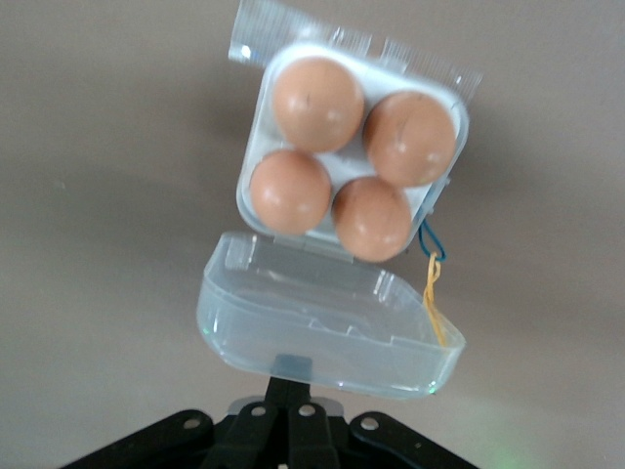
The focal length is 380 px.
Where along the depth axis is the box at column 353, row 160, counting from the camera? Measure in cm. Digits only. 18.8
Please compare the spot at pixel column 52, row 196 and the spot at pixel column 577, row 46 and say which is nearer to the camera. spot at pixel column 577, row 46
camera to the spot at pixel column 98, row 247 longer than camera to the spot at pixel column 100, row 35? yes
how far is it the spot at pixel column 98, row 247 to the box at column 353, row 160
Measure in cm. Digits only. 18.2
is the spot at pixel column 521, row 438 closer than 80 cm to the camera yes
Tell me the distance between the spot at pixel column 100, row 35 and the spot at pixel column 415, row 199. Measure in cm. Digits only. 17.7
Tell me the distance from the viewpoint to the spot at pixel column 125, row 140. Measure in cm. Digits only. 21.3
